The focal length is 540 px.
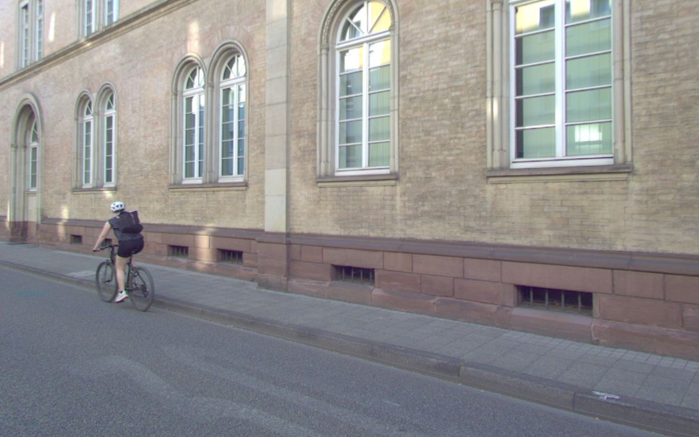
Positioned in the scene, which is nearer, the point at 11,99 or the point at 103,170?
the point at 103,170

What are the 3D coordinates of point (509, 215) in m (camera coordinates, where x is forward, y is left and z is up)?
(6.44, -1.86, 0.04)

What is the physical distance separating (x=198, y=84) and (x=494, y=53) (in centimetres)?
710

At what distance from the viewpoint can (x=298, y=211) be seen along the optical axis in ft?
28.5

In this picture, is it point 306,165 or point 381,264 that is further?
point 306,165

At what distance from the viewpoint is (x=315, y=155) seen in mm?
8443

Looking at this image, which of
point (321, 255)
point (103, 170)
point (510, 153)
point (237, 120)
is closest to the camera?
point (510, 153)

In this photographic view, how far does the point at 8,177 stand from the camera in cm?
1864

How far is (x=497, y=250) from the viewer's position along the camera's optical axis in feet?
21.2

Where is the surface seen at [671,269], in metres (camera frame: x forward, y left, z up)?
(5.35, -3.05, -0.46)

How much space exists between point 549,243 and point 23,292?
8.54 meters

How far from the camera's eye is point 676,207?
5363 millimetres

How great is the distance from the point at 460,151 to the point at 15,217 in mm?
17976

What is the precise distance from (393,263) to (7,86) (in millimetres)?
18504

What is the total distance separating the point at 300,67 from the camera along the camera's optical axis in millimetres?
8582

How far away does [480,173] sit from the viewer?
6596 millimetres

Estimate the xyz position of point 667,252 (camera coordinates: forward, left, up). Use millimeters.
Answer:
(5398, -3045, -312)

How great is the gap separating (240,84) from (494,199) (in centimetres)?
602

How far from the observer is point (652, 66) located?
17.7ft

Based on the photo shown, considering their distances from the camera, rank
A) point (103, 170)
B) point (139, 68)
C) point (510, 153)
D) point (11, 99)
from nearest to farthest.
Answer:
point (510, 153)
point (139, 68)
point (103, 170)
point (11, 99)

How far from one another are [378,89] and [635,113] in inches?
150

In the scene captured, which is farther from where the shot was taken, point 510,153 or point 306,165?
point 306,165

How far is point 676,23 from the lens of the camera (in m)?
5.32
